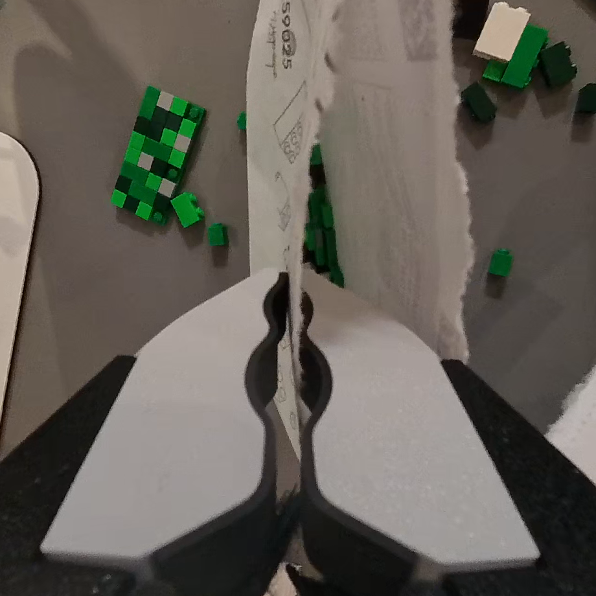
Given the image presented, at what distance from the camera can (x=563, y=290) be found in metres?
0.247

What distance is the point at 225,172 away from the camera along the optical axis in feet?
0.894

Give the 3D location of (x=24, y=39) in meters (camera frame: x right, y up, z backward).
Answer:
(-0.150, 0.140, -0.285)

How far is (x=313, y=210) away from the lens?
0.867 feet

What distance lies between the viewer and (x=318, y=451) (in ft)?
0.252

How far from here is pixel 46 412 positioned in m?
0.320

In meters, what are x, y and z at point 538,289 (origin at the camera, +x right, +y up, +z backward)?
(0.113, 0.003, -0.249)

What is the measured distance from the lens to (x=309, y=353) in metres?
0.099

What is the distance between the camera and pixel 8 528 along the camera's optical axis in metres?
0.064

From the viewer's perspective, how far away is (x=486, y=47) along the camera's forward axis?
232mm

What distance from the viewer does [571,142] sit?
23.7cm
